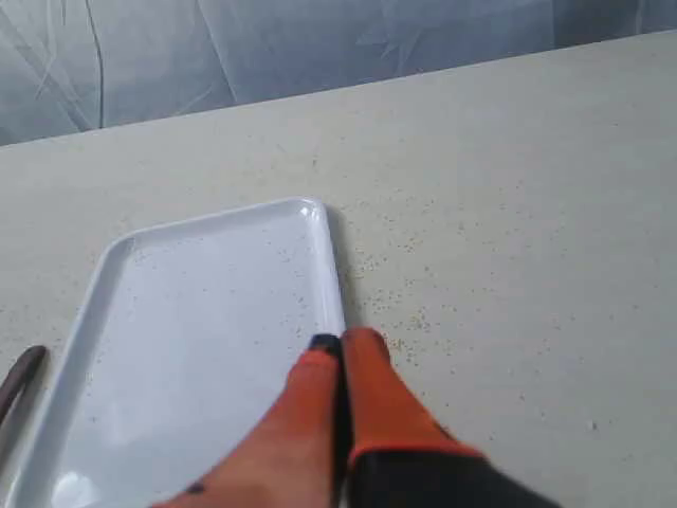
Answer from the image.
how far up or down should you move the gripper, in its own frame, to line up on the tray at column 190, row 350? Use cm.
down by 12.6 centimeters
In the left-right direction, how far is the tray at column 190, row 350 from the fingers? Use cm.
left by 9.8 centimeters
